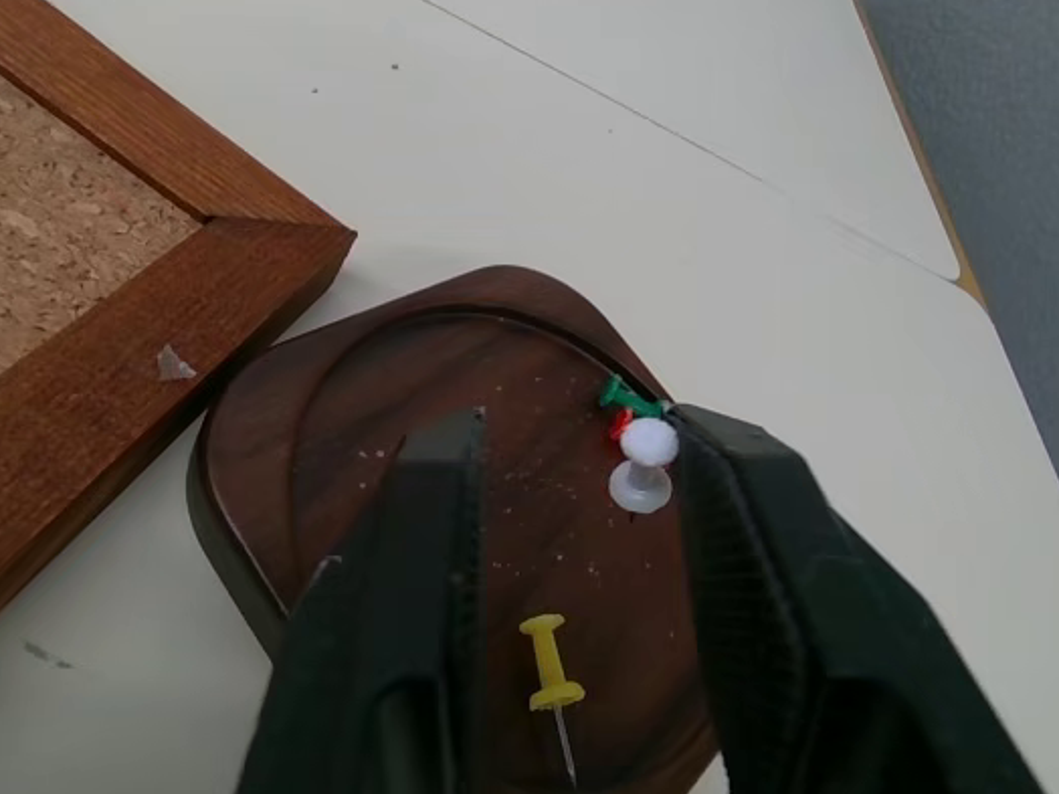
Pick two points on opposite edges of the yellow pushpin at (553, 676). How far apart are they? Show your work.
True span ≈ 2.2 cm
Edges: (546, 616), (566, 772)
Apparent span = √((566 - 546)² + (772 - 616)²) = 157 px
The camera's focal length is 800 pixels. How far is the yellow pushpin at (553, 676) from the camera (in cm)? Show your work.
Distance = focal length · true span / apparent span = 800 · 2.2 / 157 = 11.2 cm
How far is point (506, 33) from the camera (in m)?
0.238
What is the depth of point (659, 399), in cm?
16.9
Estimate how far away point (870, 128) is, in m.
0.348
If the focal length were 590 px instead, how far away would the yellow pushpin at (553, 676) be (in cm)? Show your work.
Distance = focal length · true span / apparent span = 590 · 2.2 / 157 = 8.3 cm
